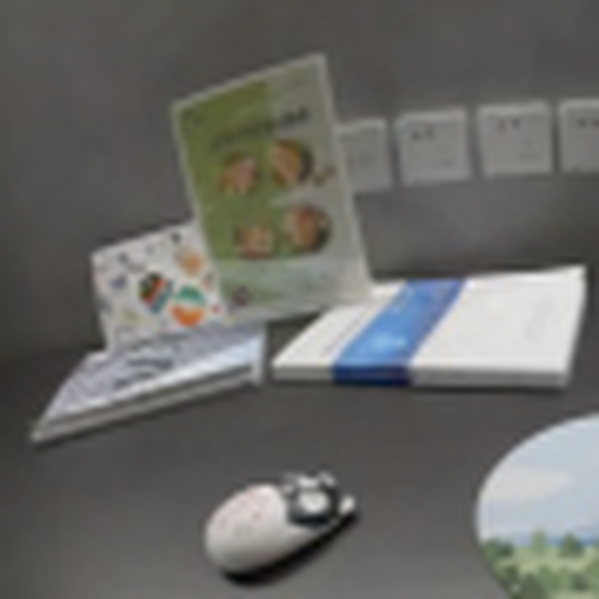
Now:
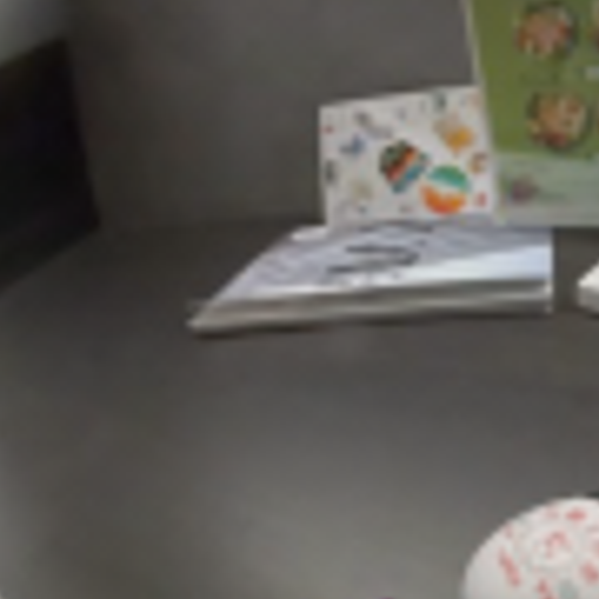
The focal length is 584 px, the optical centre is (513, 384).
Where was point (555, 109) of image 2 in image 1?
[252, 234]
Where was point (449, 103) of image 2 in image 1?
[182, 237]
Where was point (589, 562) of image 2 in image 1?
[255, 511]
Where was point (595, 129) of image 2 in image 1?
[282, 244]
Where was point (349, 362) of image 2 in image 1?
[137, 444]
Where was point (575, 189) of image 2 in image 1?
[276, 290]
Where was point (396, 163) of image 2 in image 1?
[149, 291]
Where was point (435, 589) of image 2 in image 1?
[197, 549]
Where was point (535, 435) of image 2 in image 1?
[247, 463]
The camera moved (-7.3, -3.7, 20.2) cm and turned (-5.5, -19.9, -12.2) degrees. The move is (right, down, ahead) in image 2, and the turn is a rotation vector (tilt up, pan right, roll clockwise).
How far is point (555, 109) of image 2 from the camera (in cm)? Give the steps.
In image 1: (252, 234)
Lens distortion: too large to triangulate
Estimated depth ≈ 50.0 cm
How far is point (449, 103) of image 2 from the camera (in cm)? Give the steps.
In image 1: (182, 237)
Lens distortion: too large to triangulate
Estimated depth ≈ 58.5 cm
